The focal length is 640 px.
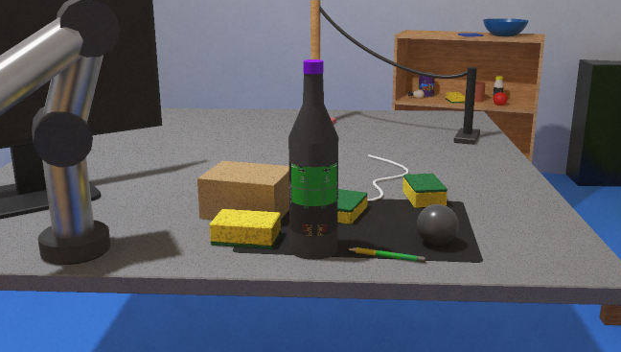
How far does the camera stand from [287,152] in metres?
1.56

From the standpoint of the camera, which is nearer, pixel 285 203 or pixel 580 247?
pixel 580 247

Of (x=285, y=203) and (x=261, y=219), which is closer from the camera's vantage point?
(x=261, y=219)

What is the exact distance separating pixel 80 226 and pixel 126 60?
43.2cm

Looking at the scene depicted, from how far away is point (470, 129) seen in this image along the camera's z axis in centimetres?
166.0

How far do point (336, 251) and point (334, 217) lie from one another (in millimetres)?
64

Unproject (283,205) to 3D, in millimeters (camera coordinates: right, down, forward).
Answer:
(-49, 54, 1153)

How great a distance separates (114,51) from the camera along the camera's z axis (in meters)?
1.27

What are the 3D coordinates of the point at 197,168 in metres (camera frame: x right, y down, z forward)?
(-0.254, -0.017, 1.442)

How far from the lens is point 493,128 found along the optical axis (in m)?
1.79

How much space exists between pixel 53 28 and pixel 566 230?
0.88 metres

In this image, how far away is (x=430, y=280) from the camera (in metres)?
0.93

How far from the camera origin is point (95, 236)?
99.5 centimetres

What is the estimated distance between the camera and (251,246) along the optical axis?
1.03 metres

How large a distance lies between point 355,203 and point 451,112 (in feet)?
3.09

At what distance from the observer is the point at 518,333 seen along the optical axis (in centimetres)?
221.9
